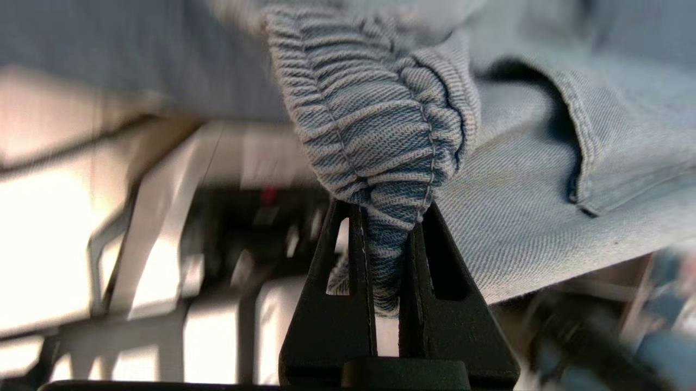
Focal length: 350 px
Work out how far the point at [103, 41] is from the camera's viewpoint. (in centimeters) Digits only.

26.4

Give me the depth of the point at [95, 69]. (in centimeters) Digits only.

27.8

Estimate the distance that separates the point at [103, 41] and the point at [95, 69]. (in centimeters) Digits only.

2.7

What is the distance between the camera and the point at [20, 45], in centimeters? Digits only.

25.4

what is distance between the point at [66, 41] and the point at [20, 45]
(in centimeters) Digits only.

2.9

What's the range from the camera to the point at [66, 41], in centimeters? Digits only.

25.8

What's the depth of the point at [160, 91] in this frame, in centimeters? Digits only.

30.5

